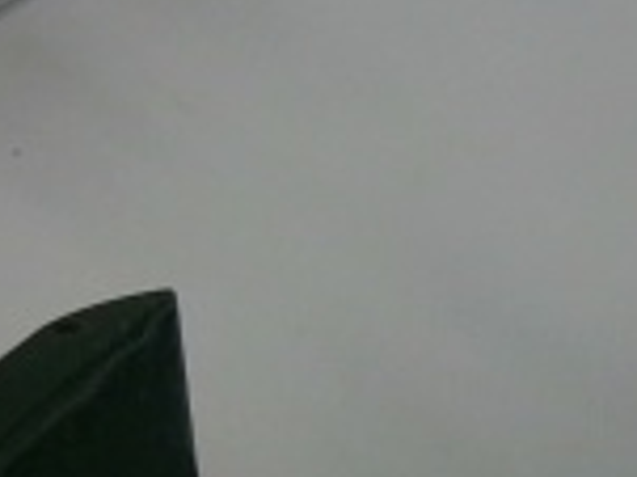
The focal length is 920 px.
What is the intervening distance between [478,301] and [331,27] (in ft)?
0.379

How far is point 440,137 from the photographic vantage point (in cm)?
26.0

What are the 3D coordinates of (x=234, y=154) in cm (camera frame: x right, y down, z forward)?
(-2.2, -2.4, 27.2)

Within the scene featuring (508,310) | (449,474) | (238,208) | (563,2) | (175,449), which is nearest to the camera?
(175,449)

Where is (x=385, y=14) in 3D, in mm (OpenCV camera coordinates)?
(22, -71, 297)

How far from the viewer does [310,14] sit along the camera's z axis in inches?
11.95

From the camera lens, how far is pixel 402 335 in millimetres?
224

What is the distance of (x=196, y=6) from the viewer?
31.6 cm

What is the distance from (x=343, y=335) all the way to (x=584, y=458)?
0.217ft

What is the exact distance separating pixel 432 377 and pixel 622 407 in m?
0.045

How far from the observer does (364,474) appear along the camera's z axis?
20.4 centimetres

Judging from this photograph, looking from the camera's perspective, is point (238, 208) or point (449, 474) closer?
point (449, 474)

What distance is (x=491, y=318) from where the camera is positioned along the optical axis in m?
0.221

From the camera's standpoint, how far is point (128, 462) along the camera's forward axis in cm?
8.2

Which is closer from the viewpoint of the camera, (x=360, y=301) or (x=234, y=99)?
(x=360, y=301)

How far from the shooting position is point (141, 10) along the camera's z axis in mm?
320

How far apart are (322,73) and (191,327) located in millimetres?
91

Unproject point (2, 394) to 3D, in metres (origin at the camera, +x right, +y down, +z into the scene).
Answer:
(-0.023, 0.012, 0.077)

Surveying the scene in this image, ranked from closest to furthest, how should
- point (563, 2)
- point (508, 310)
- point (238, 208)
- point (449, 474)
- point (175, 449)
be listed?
1. point (175, 449)
2. point (449, 474)
3. point (508, 310)
4. point (238, 208)
5. point (563, 2)

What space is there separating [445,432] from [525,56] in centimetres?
12.4

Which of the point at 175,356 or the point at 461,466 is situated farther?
the point at 461,466

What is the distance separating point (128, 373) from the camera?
0.083 metres

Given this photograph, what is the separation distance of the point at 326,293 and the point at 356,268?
0.010 meters
